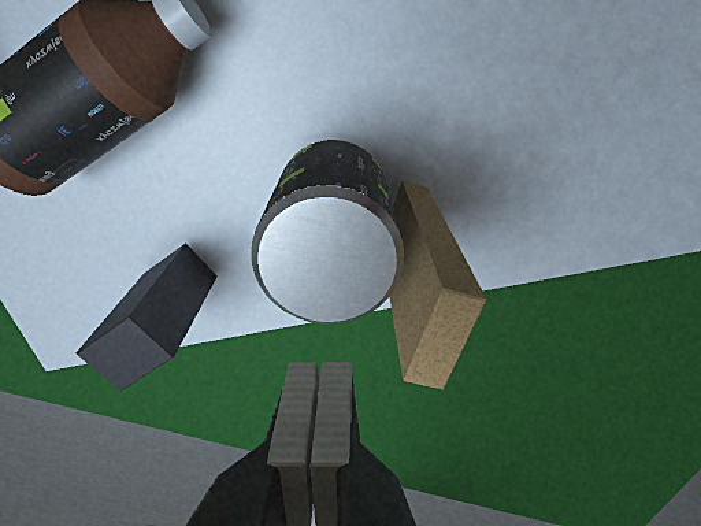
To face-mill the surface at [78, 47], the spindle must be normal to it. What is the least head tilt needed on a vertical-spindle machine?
19°
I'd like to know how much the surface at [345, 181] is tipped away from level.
89°
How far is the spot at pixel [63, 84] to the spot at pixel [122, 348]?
13.9 centimetres
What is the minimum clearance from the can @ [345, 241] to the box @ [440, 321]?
0.5 centimetres
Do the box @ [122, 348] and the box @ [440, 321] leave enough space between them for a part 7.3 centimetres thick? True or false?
True
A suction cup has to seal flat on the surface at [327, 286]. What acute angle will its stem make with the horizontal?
90°
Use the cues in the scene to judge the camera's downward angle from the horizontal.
64°
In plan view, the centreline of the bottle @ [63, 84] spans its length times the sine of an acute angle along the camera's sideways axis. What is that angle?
60°
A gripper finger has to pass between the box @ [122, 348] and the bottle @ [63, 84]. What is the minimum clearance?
7.5 centimetres
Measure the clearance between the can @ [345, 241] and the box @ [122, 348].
7.2 centimetres
